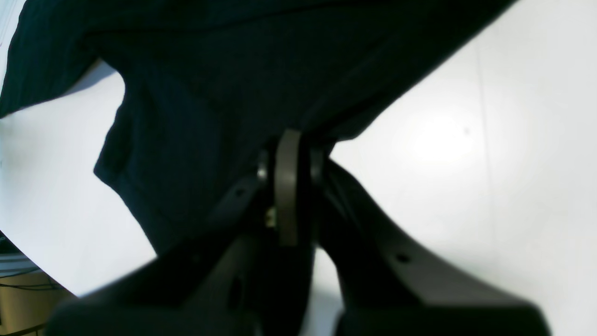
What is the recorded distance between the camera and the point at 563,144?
0.244ft

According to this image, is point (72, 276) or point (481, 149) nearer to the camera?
point (481, 149)

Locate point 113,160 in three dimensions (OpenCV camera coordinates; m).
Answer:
(-0.144, -0.006, 0.198)

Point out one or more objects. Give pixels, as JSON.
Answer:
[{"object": "dark cloth", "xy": [210, 93]}]

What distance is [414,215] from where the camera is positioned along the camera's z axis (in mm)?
92

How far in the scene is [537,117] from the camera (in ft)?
0.25

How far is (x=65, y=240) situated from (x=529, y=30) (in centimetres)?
33.3

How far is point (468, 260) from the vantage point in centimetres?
8.4

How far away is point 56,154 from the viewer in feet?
0.80

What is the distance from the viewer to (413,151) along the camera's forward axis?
0.309ft

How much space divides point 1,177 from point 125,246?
0.28 m

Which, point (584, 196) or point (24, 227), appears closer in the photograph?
point (584, 196)

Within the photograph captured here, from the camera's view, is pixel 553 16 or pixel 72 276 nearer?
pixel 553 16

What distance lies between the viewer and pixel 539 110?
77 mm

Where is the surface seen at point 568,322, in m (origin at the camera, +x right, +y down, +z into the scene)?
(0.077, 0.044, 0.072)

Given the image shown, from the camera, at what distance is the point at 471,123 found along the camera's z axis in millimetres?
86

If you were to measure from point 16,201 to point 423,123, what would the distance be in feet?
1.38

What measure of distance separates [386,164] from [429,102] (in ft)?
0.09
